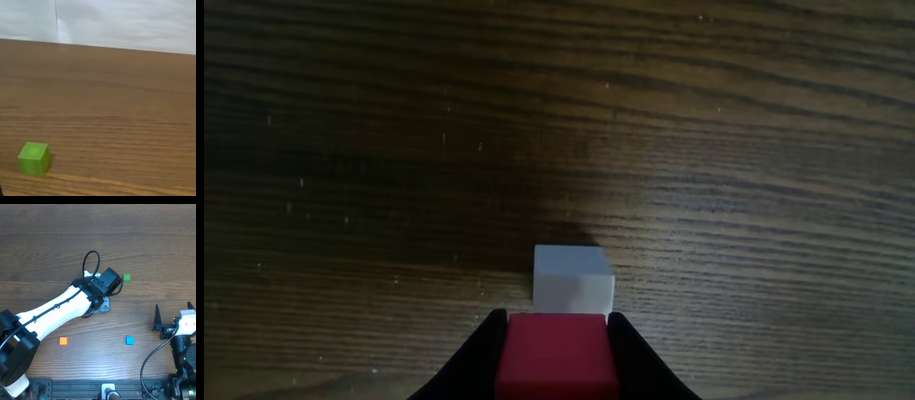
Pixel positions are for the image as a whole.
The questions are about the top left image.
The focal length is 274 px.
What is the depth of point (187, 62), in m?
0.592
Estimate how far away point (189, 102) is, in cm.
46.1
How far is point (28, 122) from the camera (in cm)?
39.6
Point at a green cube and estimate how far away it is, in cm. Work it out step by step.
Position in the image: (34, 158)
Edge pixels: (17, 157), (51, 160)
Size in pixels = sqrt((51 - 17)^2 + (160 - 157)^2) = 34 px
Physical size ≈ 3.8 cm
Distance from the camera = focal length * physical size / size in pixels = 274 * 3.8 / 34 = 30.6 cm
